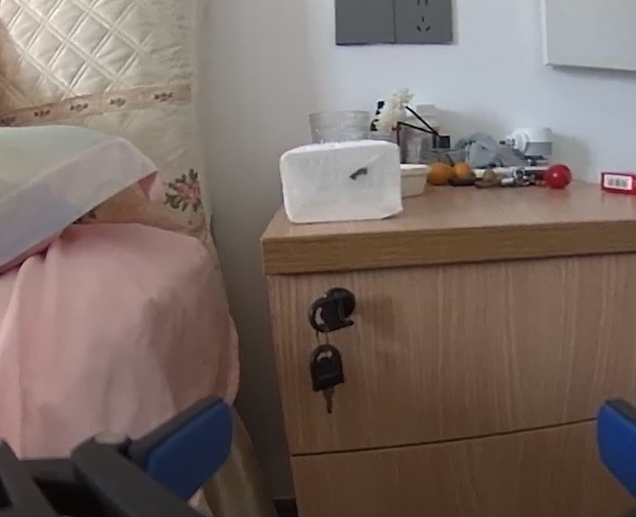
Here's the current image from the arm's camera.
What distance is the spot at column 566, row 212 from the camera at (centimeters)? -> roughly 42.0 centimeters
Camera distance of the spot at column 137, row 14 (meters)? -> roughly 0.646 meters
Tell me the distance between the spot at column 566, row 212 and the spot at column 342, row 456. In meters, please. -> roughly 0.262 meters
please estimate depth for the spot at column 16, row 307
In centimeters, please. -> roughly 31.3 centimeters
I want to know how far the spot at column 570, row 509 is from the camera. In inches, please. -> roughly 17.0 inches
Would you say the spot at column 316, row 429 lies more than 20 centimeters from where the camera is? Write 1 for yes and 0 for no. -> 1
